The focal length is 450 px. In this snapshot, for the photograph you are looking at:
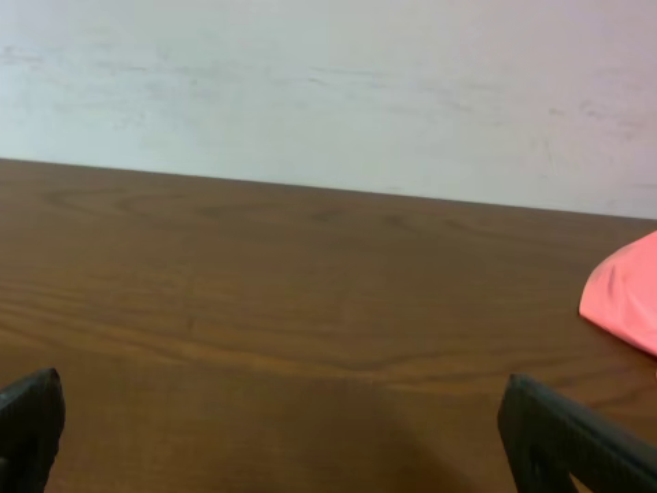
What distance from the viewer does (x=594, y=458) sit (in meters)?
0.073

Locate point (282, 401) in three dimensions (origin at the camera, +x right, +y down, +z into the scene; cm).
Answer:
(-3.1, 10.5, 29.8)

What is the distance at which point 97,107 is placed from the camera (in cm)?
55.9

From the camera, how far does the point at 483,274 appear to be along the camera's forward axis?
0.473 m

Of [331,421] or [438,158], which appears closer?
[331,421]

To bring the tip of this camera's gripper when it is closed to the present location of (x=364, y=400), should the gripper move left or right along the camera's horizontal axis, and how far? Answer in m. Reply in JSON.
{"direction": "right", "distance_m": 0.035}

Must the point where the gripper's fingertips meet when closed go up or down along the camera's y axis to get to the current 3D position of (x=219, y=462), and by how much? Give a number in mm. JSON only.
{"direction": "down", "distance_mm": 92}

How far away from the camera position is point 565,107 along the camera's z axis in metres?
0.570

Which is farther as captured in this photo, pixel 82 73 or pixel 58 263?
pixel 82 73

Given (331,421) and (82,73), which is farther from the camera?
(82,73)

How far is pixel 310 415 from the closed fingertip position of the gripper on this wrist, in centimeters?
21.3

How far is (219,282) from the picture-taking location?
0.401m

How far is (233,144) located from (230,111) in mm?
44

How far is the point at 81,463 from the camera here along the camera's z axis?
24.0 centimetres

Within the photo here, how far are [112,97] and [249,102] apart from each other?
0.182m

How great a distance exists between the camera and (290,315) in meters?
0.377

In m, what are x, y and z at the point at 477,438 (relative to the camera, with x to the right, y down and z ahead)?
(0.094, 0.124, 0.296)

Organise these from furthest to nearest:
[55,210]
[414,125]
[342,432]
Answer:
[414,125] > [55,210] > [342,432]

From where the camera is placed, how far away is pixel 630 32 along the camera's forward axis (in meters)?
0.532

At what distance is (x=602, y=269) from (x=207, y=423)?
1.404 ft

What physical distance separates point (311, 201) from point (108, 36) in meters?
0.324

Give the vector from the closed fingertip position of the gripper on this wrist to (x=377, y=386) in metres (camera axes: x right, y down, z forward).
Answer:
(0.044, 0.066, 0.228)

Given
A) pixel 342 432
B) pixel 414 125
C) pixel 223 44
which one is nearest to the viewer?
pixel 342 432

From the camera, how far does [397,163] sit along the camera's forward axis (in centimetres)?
60.3

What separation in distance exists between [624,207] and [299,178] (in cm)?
43.9

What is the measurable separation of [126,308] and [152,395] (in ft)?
0.318

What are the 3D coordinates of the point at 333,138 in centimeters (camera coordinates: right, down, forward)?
(0.5, -14.0, 58.4)
